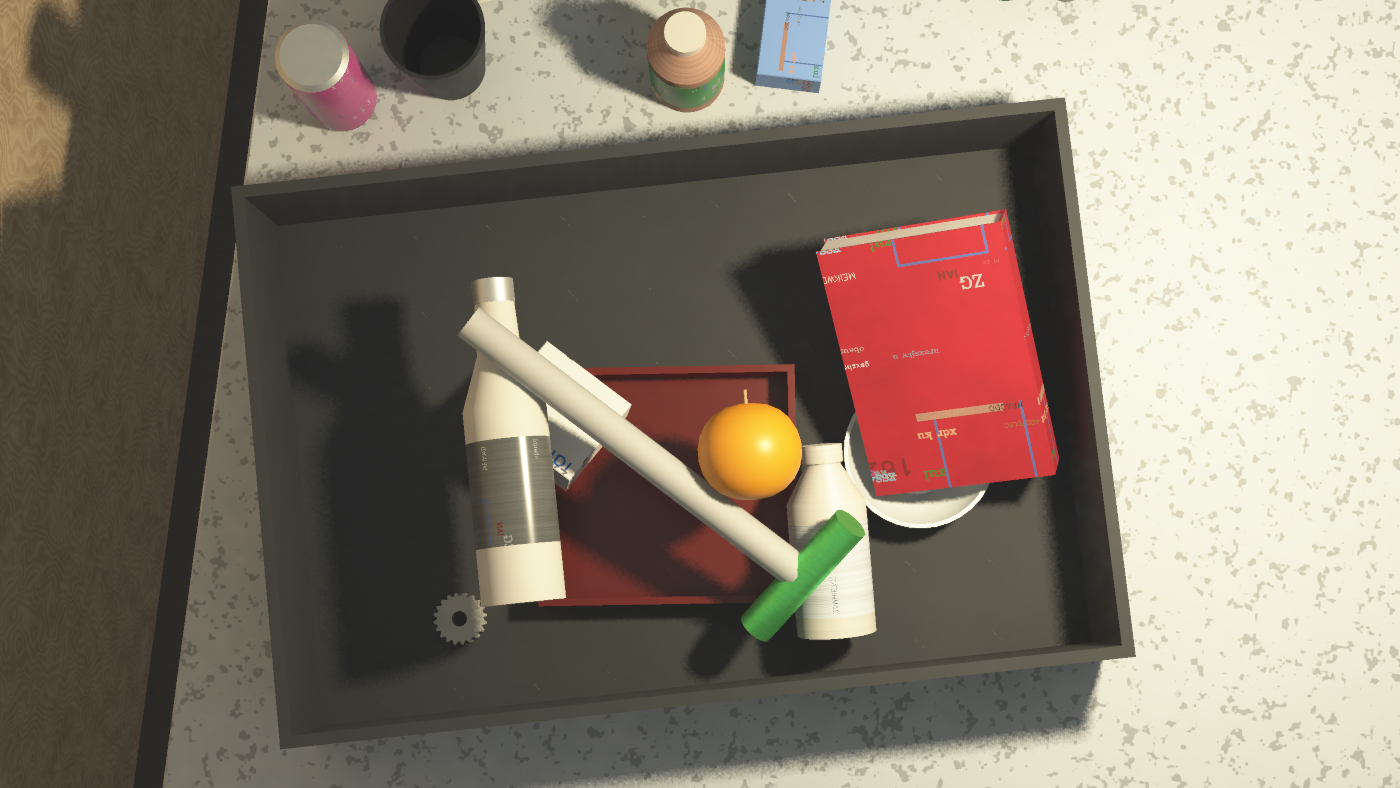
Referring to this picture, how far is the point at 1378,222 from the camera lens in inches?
63.83

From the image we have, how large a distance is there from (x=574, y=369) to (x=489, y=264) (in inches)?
4.90

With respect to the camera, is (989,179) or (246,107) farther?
(246,107)

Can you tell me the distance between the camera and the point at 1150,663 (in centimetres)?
159.0

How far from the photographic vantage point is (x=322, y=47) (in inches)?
59.18

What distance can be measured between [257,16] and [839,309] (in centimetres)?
107.5

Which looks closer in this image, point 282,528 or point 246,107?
point 282,528

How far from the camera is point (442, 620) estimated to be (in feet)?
5.183

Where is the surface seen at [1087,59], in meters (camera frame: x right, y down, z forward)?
(0.300, -0.259, 1.635)

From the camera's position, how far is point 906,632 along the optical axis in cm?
159.1

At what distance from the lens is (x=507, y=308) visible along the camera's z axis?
4.920 ft

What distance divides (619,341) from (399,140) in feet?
0.762

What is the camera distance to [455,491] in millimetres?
1603

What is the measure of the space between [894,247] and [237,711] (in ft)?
1.981

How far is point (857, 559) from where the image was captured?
1524 mm

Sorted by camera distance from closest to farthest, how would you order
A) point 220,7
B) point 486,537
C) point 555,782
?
point 486,537 → point 555,782 → point 220,7

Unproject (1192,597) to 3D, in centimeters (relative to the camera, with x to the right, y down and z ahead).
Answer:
(37.2, 15.4, 159.5)
